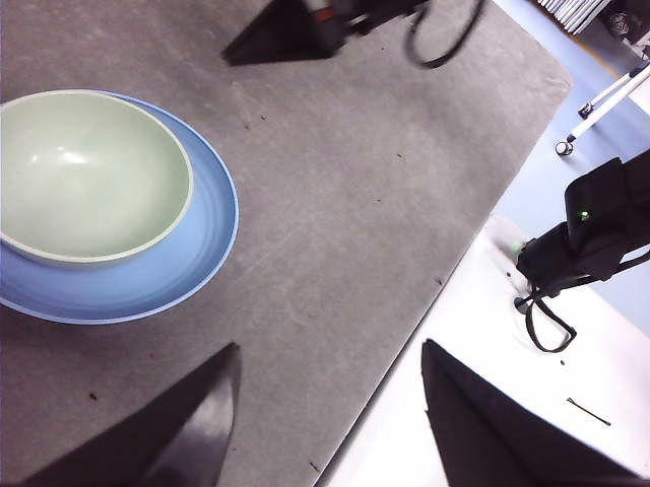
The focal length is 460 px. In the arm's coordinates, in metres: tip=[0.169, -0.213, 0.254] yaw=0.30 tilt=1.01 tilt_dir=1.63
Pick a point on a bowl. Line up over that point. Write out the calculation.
Bowl: pixel (98, 182)
Where the gripper would land: (206, 482)
Gap right in the image ≈ -0.111 m
Gap up in the image ≈ 0.181 m
Image right, in the arm's axes = (cos(yaw), sin(yaw)) = (cos(0.30), sin(0.30)) = (0.955, 0.296)
Image up, in the arm's axes = (-sin(yaw), cos(yaw)) = (-0.296, 0.955)
Move = gap right × image right + gap up × image up = -0.111 × (0.955, 0.296) + 0.181 × (-0.296, 0.955) = (-0.160, 0.140) m
Goal = tip + move = (0.169, -0.213) + (-0.160, 0.140) = (0.009, -0.073) m
Length of the move = √((-0.160)² + 0.140²) = 0.213 m
Already lined up (within 0.02 m)? 0.213 ≥ 0.02, so no
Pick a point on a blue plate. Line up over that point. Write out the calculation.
Blue plate: pixel (138, 288)
Where the gripper would land: (206, 482)
Gap right in the image ≈ -0.067 m
Gap up in the image ≈ 0.104 m
Image right, in the arm's axes = (cos(yaw), sin(yaw)) = (cos(0.30), sin(0.30)) = (0.955, 0.296)
Image up, in the arm's axes = (-sin(yaw), cos(yaw)) = (-0.296, 0.955)
Move = gap right × image right + gap up × image up = -0.067 × (0.955, 0.296) + 0.104 × (-0.296, 0.955) = (-0.095, 0.079) m
Goal = tip + move = (0.169, -0.213) + (-0.095, 0.079) = (0.074, -0.134) m
Length of the move = √((-0.095)² + 0.079²) = 0.124 m
Already lined up (within 0.02 m)? 0.124 ≥ 0.02, so no
